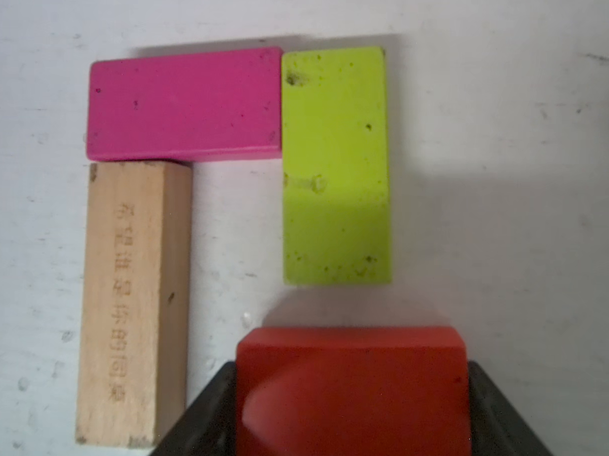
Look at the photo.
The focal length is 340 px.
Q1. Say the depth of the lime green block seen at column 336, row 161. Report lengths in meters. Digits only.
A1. 0.092

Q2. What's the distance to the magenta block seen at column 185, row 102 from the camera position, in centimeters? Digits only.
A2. 9.8

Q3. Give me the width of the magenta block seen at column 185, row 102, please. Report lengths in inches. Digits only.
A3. 1.2

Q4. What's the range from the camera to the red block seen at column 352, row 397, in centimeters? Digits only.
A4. 8.4

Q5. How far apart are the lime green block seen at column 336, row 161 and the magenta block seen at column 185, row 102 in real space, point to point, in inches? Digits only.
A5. 1.9

